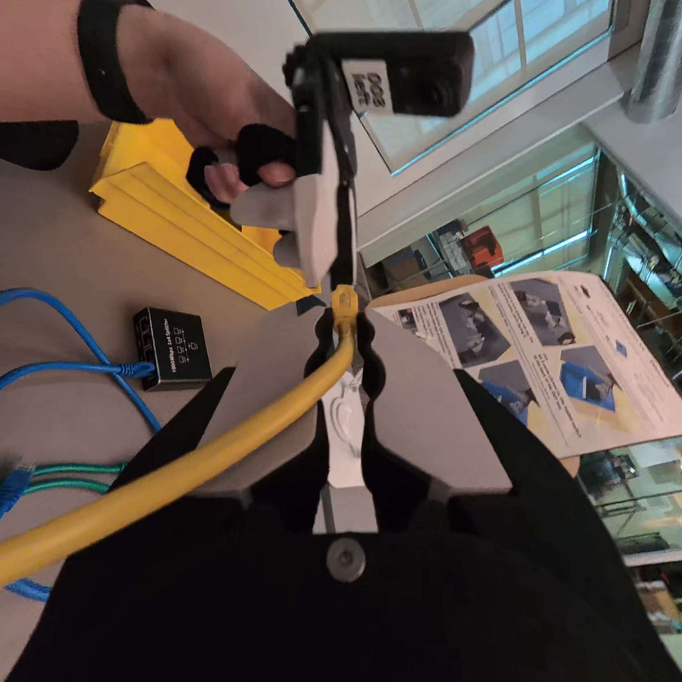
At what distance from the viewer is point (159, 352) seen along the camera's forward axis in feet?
1.085

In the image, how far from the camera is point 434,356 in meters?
0.099

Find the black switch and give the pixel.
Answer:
(172,352)

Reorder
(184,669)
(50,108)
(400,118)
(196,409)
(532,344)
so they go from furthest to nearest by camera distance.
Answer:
1. (400,118)
2. (532,344)
3. (50,108)
4. (196,409)
5. (184,669)

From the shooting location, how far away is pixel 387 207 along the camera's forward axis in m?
3.563

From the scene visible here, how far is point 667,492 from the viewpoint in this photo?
4245mm

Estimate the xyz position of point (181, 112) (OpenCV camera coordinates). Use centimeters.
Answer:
(-10.9, -15.7, 22.4)

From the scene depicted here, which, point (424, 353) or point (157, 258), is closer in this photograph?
point (424, 353)

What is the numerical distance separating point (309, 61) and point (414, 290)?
42.5 cm

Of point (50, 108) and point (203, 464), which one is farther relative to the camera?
point (50, 108)

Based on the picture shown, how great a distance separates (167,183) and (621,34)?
4.041 m

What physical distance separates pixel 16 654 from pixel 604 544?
12.70 inches

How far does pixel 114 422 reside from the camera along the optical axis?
0.302 metres

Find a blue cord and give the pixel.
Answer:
(64, 366)

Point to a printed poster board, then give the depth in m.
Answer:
(531, 358), 0.476 m

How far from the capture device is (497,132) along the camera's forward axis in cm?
307.8

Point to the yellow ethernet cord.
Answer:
(214, 447)

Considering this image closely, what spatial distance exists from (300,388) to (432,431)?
1.27 inches

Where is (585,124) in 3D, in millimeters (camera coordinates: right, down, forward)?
(2160, -1920, 2778)

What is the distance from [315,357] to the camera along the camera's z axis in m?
0.101

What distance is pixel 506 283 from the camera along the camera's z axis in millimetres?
534
